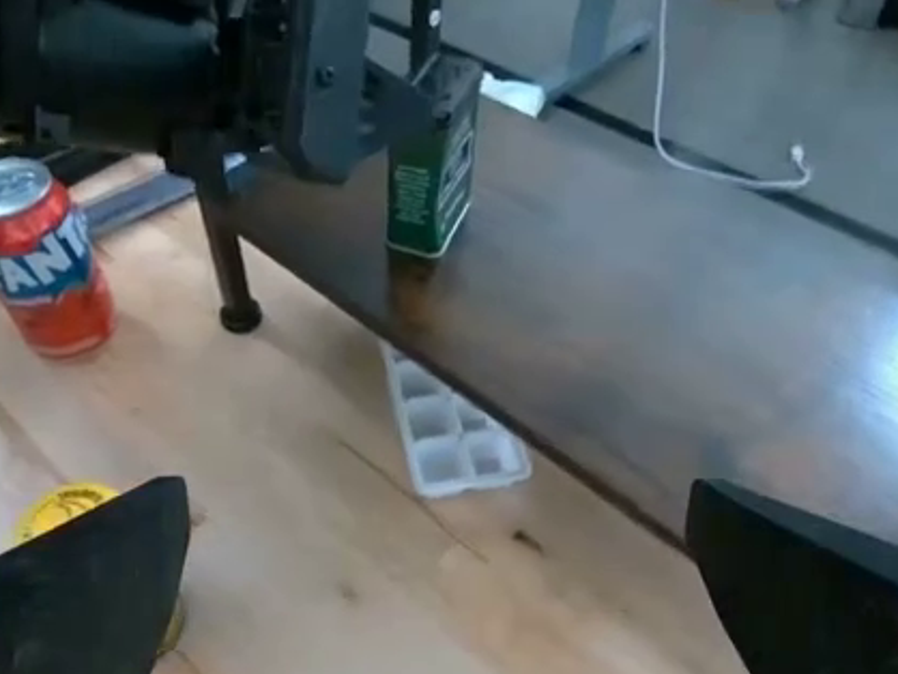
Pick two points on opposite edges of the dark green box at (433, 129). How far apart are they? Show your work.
Physical span ≈ 9.5 cm
Edges: (423, 254), (440, 59)
Span in the image = √((440 - 423)² + (254 - 59)²) = 196 px
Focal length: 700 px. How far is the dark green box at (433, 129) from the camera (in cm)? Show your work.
Depth = focal length × physical span / span in the image = 700 × 9.5 / 196 = 33.9 cm
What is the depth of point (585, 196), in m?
0.405
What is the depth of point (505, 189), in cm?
40.9
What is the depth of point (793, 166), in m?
1.949
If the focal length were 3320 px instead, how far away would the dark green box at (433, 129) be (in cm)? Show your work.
Depth = focal length × physical span / span in the image = 3320 × 9.5 / 196 = 160.9 cm
